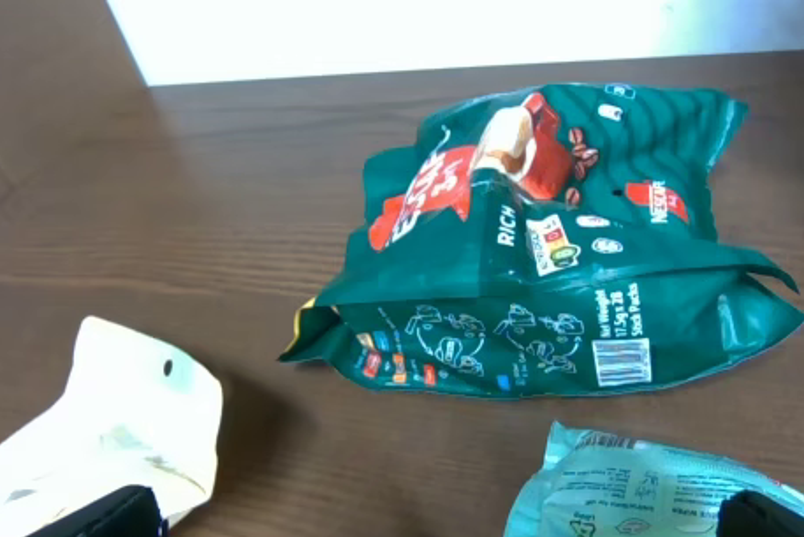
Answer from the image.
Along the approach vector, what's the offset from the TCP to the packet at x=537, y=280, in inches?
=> Approx. 5.7in.
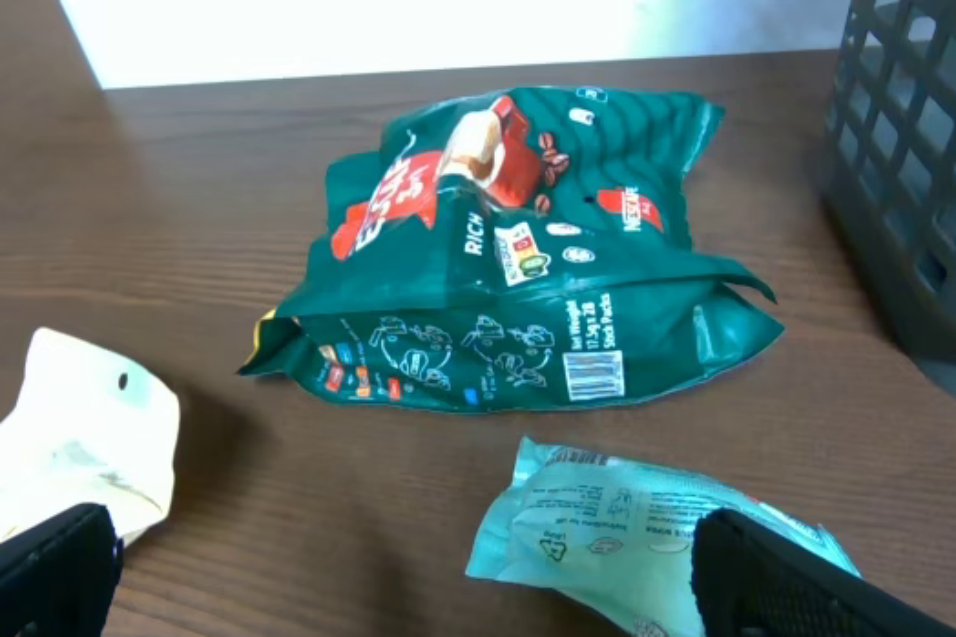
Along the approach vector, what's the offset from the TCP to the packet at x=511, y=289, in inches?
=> Approx. 5.7in.
